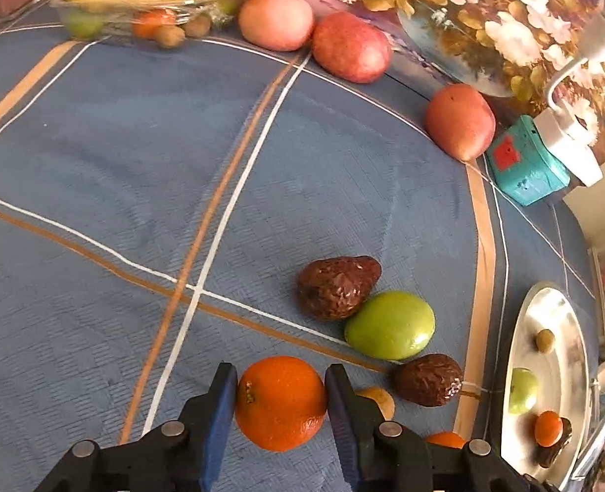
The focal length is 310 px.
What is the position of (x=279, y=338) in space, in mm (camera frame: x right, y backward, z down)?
(-11, -148, 47)

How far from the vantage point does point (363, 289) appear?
0.151 metres

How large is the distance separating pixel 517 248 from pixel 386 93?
204 mm

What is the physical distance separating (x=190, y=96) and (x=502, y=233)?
0.293 meters

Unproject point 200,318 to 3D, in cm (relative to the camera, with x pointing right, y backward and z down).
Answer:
(-4.9, -13.8, 3.4)

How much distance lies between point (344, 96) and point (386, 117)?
4.2 cm

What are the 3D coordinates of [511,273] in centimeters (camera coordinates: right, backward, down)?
(19.5, -23.4, 1.7)

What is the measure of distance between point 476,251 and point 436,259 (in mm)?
52

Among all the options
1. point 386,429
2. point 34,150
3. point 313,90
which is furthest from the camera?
point 313,90

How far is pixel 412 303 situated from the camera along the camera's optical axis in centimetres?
15.0

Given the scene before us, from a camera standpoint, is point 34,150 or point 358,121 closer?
point 34,150

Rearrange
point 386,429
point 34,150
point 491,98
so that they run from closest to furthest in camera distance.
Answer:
point 386,429, point 34,150, point 491,98

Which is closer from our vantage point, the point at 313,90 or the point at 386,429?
the point at 386,429

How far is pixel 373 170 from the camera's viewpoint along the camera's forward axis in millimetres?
214

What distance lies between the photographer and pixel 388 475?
0.186 feet

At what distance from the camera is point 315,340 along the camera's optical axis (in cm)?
15.4

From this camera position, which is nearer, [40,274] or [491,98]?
[40,274]

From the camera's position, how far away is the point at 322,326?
0.518 feet

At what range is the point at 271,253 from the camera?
0.164m

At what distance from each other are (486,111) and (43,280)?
0.360m

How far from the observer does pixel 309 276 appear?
5.74 inches

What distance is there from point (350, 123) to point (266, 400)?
0.209m

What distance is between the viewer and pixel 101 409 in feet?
0.339
